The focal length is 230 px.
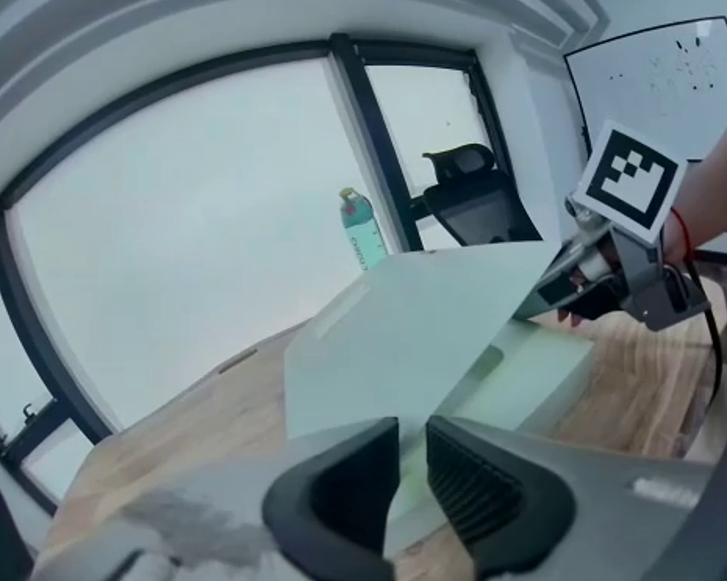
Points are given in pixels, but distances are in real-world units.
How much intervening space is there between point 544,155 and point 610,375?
4.652 feet

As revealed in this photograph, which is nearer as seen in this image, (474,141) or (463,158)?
(463,158)

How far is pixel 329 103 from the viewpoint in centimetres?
87.8

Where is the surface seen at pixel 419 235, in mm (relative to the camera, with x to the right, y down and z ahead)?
(262, -265, 1073)

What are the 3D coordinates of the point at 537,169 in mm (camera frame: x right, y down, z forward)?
(983, -730, 1058)

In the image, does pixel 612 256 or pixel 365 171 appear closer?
pixel 612 256

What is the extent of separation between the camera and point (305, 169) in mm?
897

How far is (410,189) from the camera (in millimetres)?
1039

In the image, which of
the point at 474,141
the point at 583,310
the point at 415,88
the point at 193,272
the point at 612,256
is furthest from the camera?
the point at 474,141

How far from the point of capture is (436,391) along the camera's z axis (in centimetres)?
12.1

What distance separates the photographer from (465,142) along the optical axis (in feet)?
3.640

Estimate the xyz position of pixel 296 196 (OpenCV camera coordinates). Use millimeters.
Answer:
(-272, -372, 902)

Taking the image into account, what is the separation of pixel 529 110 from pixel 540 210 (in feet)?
1.970

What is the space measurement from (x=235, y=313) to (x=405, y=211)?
32.06 inches

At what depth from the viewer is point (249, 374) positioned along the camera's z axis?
496mm

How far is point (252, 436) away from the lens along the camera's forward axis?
0.296m

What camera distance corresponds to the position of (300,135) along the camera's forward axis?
0.867 metres

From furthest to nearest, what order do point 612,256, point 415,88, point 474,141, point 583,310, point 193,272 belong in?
point 474,141
point 415,88
point 193,272
point 583,310
point 612,256

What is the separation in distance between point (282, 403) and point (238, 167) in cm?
86.0

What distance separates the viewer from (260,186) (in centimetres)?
84.9

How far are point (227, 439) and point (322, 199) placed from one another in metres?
0.870

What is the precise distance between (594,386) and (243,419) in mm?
475

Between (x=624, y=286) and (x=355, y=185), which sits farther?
(x=355, y=185)
